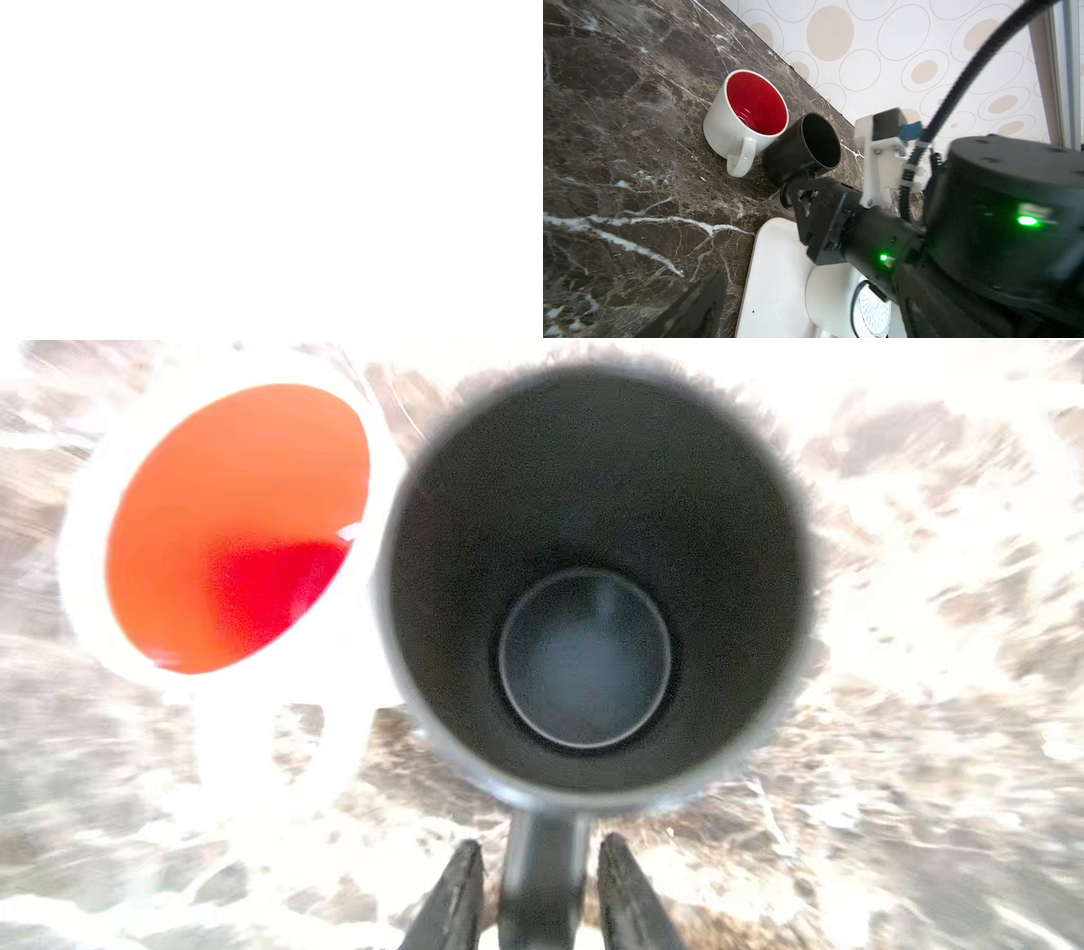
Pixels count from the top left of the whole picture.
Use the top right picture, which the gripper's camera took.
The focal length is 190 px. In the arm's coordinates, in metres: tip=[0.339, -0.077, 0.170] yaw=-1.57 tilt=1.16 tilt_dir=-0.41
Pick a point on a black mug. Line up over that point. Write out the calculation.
Black mug: pixel (800, 150)
Going straight down, the gripper lands at: (704, 285)
Gap right in the image ≈ 0.048 m
Gap up in the image ≈ 0.135 m
Image right, in the arm's axes = (cos(yaw), sin(yaw)) = (cos(-1.57), sin(-1.57)) = (0.001, -1.000)
Image up, in the arm's axes = (-sin(yaw), cos(yaw)) = (1.000, 0.001)
Move = gap right × image right + gap up × image up = 0.048 × (0.001, -1.000) + 0.135 × (1.000, 0.001) = (0.135, -0.048) m
Target = tip + move = (0.339, -0.077) + (0.135, -0.048) = (0.474, -0.125) m
Distance to move = √(0.135² + (-0.048)²) = 0.143 m
Lined up already (within 0.02 m)? 0.143 ≥ 0.02, so no
